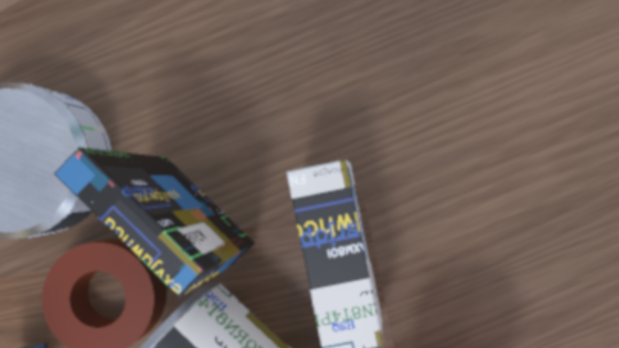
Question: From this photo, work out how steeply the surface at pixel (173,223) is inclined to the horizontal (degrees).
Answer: approx. 90°

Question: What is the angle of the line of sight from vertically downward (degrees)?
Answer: approx. 7°

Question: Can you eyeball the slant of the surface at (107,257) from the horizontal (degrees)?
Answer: approx. 0°

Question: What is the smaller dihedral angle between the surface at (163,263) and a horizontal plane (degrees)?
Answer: approx. 0°

